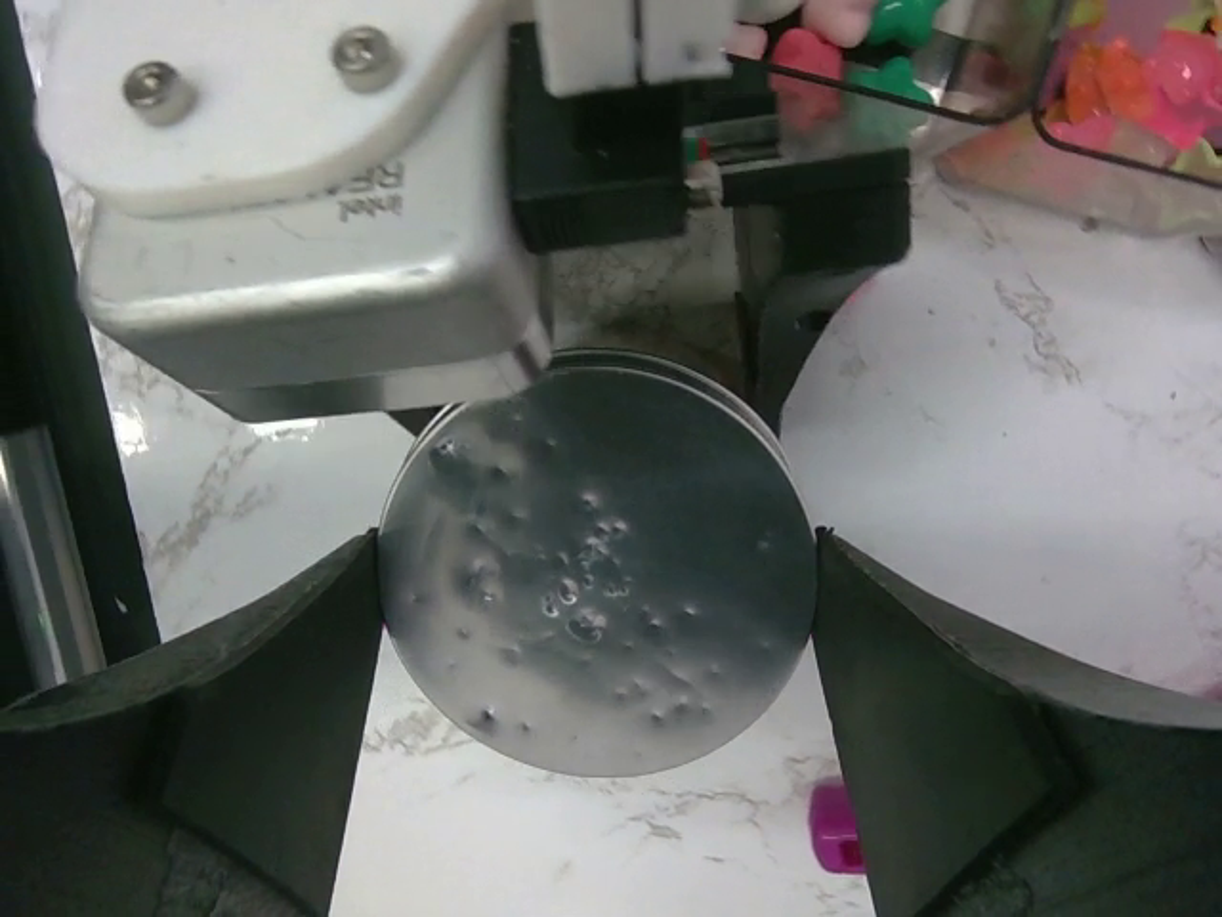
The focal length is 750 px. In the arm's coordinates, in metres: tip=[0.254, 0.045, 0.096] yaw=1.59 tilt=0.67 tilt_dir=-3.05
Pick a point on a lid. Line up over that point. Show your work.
Lid: at (596, 543)
Going straight down, the gripper lands at: (597, 564)
Offset right in the picture ≈ 0.000 m
Offset up in the picture ≈ 0.007 m
Picture right, in the arm's axes = (cos(yaw), sin(yaw)) = (cos(1.59), sin(1.59)) = (-0.019, 1.000)
Picture up, in the arm's axes = (-sin(yaw), cos(yaw)) = (-1.000, -0.019)
Move = offset right × picture right + offset up × picture up = 0.000 × (-0.019, 1.000) + 0.007 × (-1.000, -0.019) = (-0.007, 0.000) m
New position = tip + move = (0.254, 0.045) + (-0.007, 0.000) = (0.247, 0.045) m
Length of the move = √((-0.007)² + 0.000²) = 0.007 m
Lined up before the move (within 0.02 m)? 0.007 < 0.02, so yes
